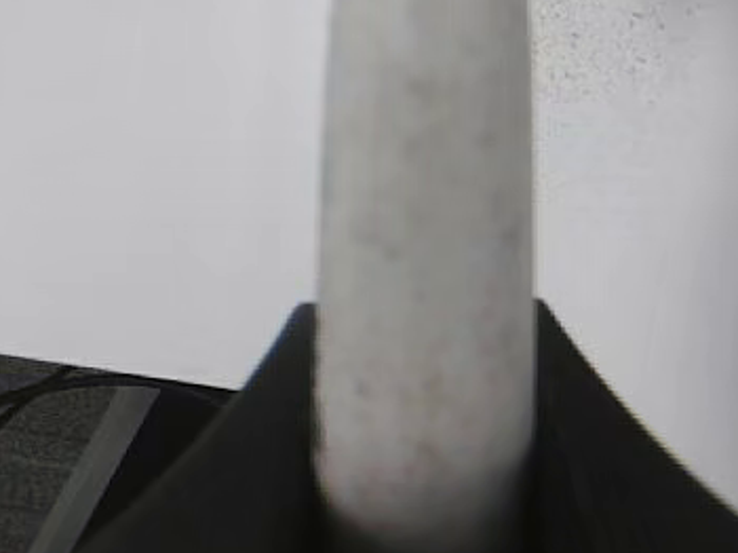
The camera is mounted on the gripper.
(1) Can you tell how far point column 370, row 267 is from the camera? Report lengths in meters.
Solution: 0.085 meters.
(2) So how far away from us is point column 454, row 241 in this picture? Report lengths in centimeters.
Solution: 8.3 centimeters.
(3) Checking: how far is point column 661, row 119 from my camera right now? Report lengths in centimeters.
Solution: 29.7 centimeters.
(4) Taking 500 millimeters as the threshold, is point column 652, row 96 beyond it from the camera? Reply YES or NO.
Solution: NO.
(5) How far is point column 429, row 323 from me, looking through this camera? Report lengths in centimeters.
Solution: 8.5 centimeters.
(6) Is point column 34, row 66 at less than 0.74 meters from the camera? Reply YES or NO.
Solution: YES.
